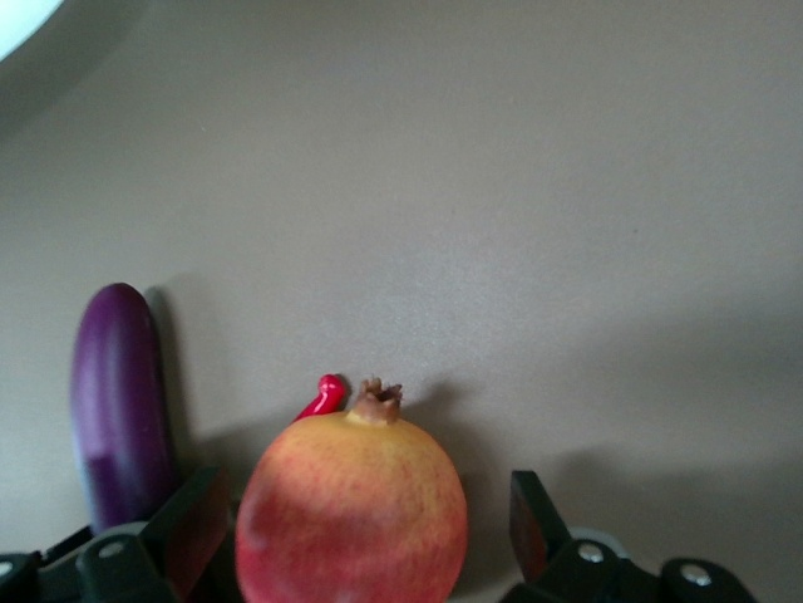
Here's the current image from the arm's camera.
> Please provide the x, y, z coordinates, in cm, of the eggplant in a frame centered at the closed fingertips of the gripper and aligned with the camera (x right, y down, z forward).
(-12.2, -1.0, 5.9)
